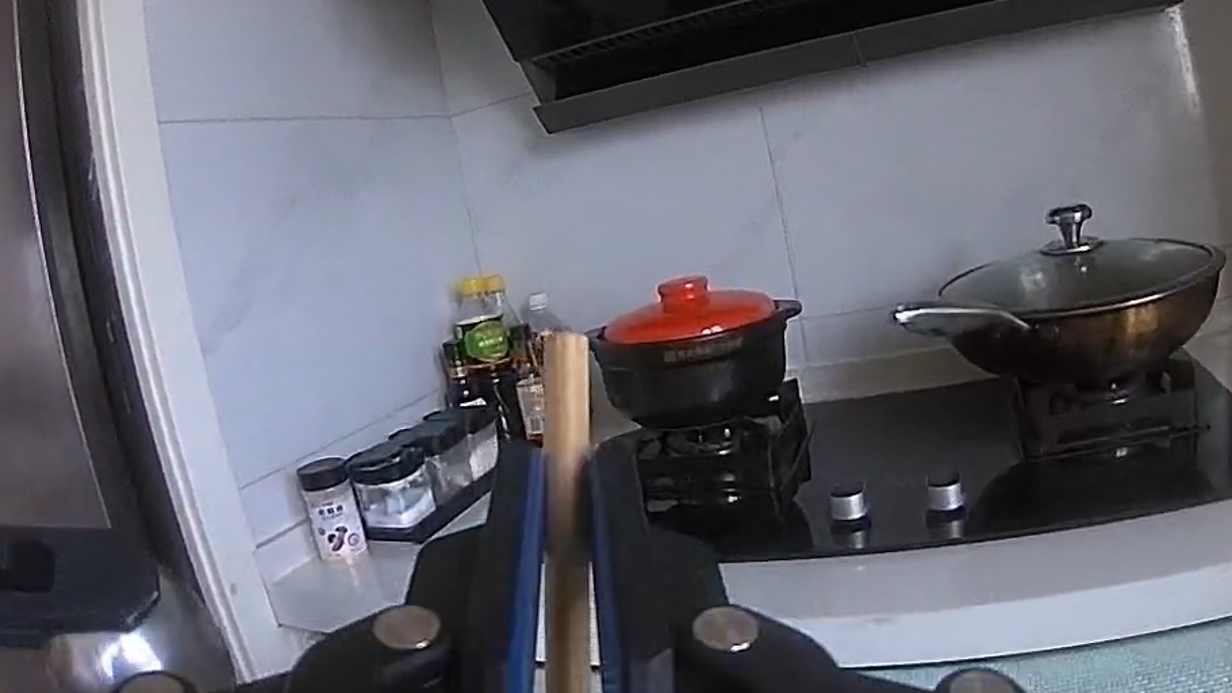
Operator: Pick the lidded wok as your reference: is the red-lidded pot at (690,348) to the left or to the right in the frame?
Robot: Left
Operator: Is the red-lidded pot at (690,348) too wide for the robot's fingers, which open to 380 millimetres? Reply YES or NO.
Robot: NO
